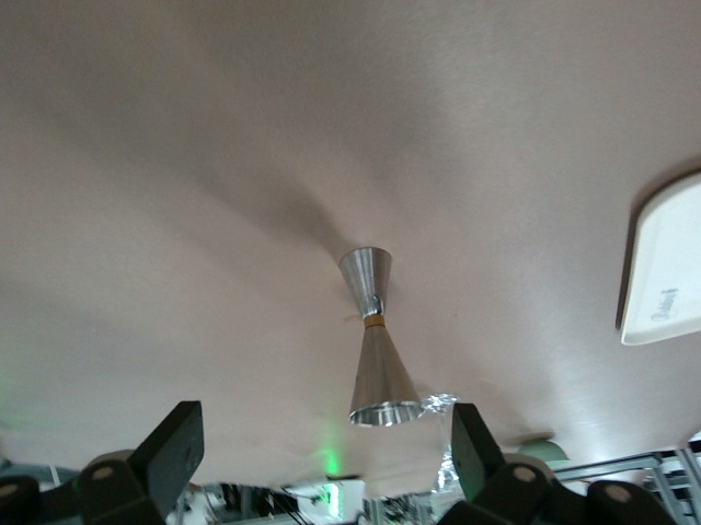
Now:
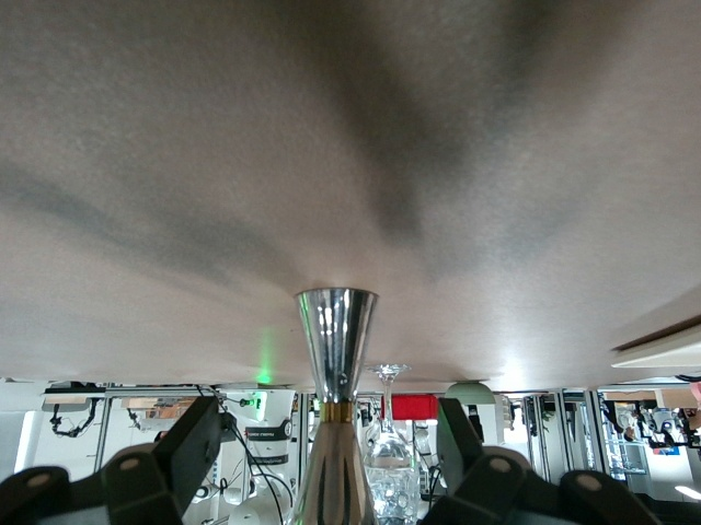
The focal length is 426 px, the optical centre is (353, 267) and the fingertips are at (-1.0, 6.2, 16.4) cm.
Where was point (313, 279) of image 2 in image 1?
[347, 239]
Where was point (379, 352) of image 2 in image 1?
[418, 369]
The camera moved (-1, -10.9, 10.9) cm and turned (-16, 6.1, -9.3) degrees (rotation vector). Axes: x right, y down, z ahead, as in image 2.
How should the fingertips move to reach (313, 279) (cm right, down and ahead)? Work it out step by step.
In image 1: (347, 239)
Lens distortion: small
With the camera's turn undone = (347, 239) rotated by (16, -6.1, 9.3) degrees = (315, 109)
Disparity in y = 109 - 279 = -170 px
Pixels from centre = 109 - 267 = -158 px
Depth = (focal length * move down - pixels from centre * move ahead) / disparity = (426 * (-10.9) - (-158) * 10.9) / (-170) = (-4643.4 - (-1722.2)) / (-170) = -2921.2 / (-170) = 17.2 cm
Right of the camera = (x - centre x) * depth / focal length = (313 - 353) * 17.2 / 426 = -1.6 cm
Down from the camera = (y - centre y) * depth / focal length = (279 - 267) * 17.2 / 426 = 0.5 cm
Offset = (right, down, depth) - fingertips = (-1.6, 0.5, 17.2) - (-1.0, 6.2, 16.4) = (-0.6, -5.7, 0.8) cm
Between the fingers? no
